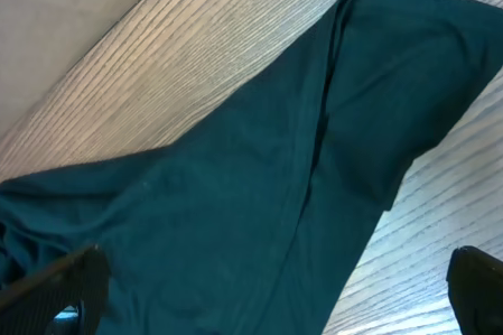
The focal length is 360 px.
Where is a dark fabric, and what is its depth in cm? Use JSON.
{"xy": [227, 216], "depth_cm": 35.3}
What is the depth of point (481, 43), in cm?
26.3
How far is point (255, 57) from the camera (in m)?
0.33
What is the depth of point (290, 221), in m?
0.33
